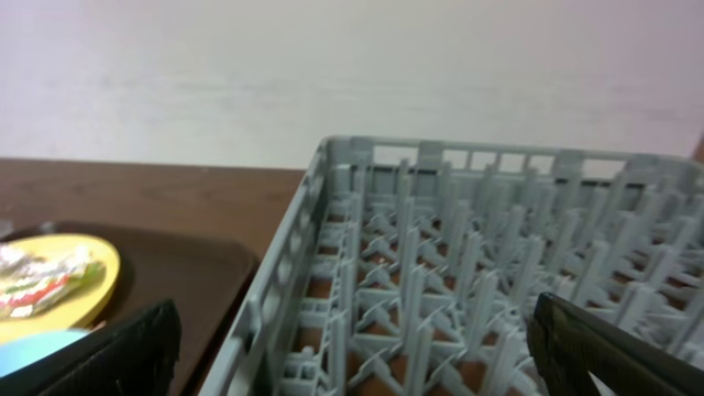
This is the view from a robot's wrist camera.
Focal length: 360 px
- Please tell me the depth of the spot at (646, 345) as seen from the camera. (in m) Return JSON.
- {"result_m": 0.066}
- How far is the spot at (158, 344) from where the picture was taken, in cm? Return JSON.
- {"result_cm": 8.6}
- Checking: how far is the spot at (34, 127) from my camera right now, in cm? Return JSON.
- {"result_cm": 60.4}
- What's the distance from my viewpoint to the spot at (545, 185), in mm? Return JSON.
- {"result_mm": 490}
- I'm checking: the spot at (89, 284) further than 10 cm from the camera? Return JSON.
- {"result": true}
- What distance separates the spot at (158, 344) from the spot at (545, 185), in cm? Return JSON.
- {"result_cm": 51.6}
